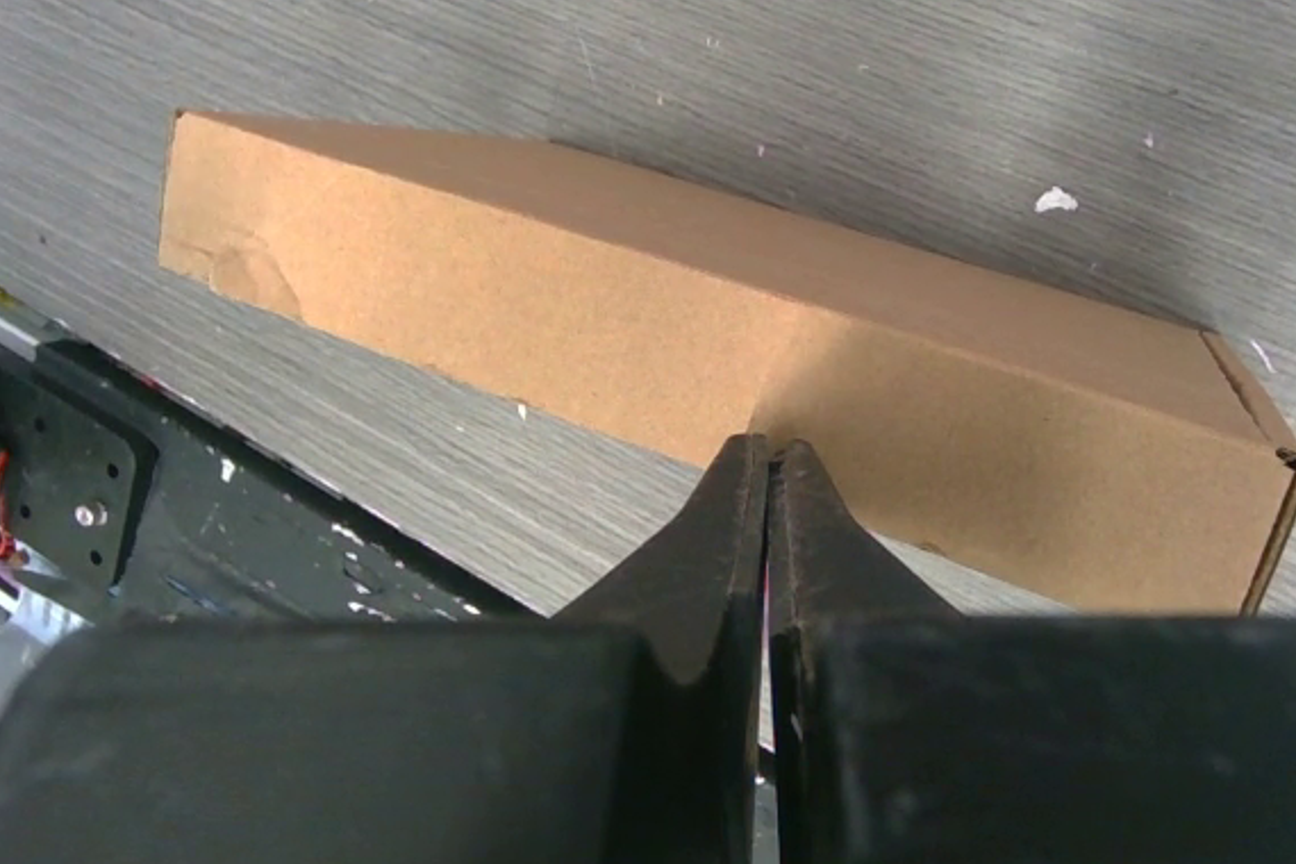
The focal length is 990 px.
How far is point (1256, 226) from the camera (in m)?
0.243
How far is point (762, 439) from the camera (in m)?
0.145
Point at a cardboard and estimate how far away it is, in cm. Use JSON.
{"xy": [1047, 433], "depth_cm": 13.6}
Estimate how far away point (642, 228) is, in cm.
17.6
